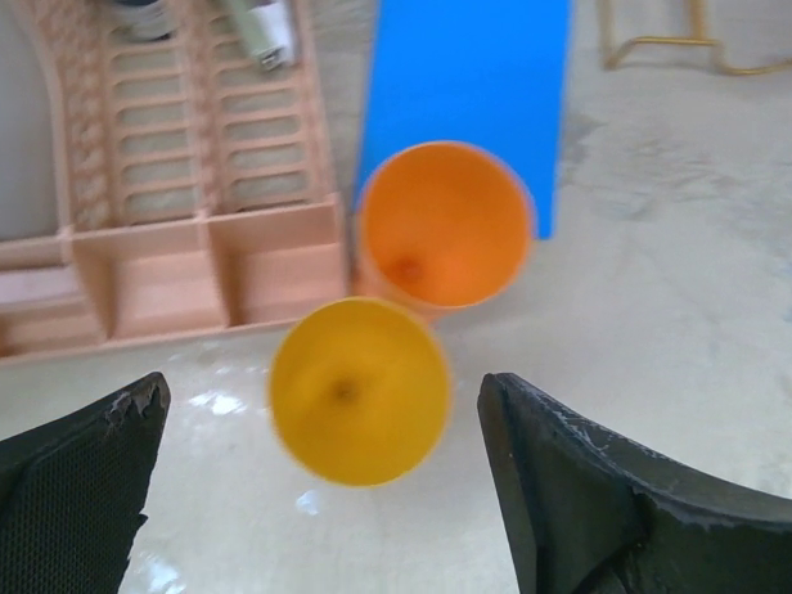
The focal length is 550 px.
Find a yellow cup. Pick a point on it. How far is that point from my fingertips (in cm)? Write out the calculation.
Where the fingertips would meet: at (335, 384), depth ≈ 14.8 cm
Yellow cup: at (358, 376), depth ≈ 34.4 cm
Forward = object depth − fingertip depth = 34.4 − 14.8 = 19.6 cm
Right of the fingertips ≈ 0.4 cm
Down from the fingertips ≈ 2.8 cm
Total distance = √(forward² + right² + down²) = √(19.6² + 0.4² + 2.8²) = 19.8 cm
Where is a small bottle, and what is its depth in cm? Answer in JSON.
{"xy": [149, 28], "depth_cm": 43.0}
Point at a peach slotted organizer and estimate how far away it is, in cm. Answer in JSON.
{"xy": [161, 170], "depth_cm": 42.5}
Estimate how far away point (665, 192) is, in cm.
45.5
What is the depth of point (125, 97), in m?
0.432
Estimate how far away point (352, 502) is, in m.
0.393
